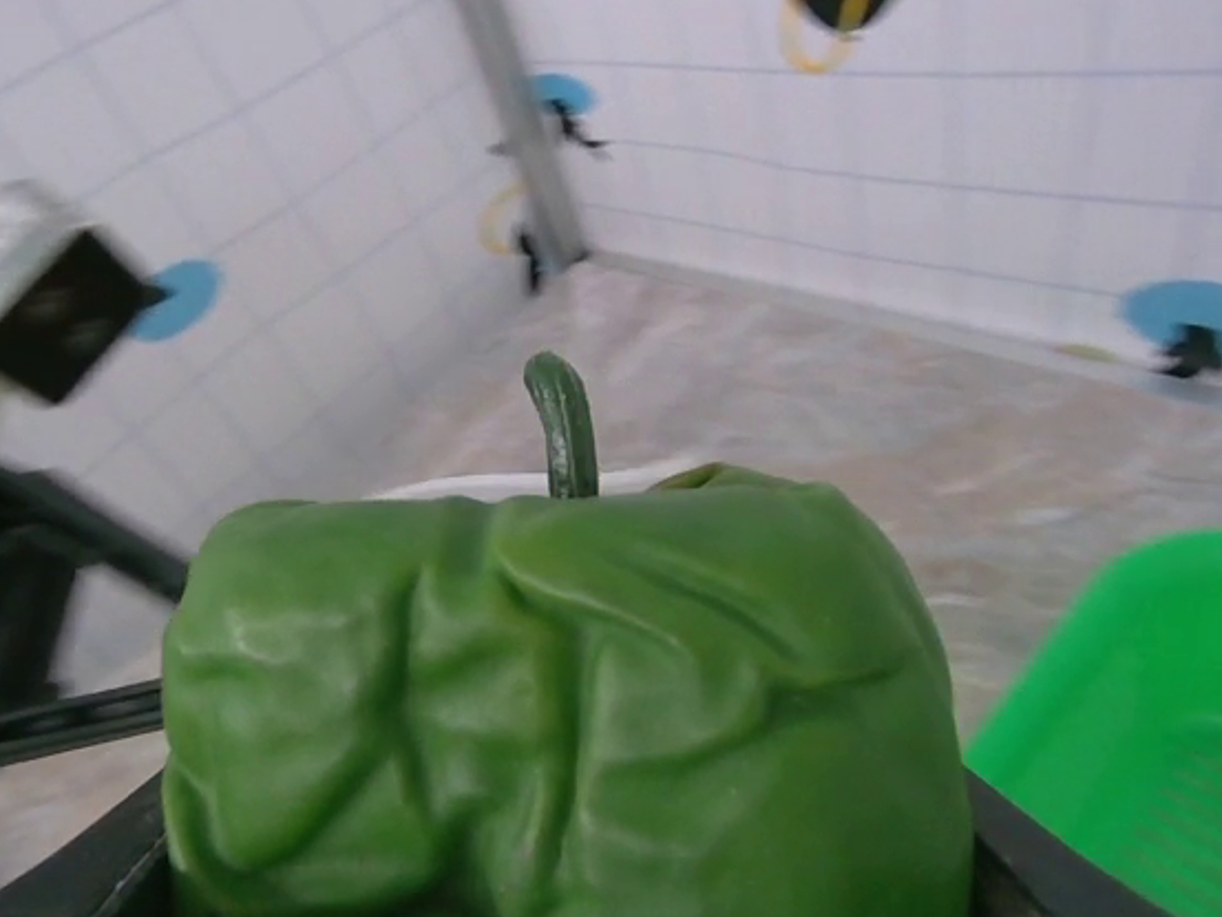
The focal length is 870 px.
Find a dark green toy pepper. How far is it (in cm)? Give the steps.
Position in the image: (557, 703)
Endpoints: (166, 649), (942, 649)
Apparent size = 942 - 166 = 776 px
True size: about 6.3 cm
Distance = focal length * true size / apparent size = 870 * 6.3 / 776 = 7.1 cm
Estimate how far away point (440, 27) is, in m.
0.775
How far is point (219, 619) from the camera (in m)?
0.068
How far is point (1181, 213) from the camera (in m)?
0.509
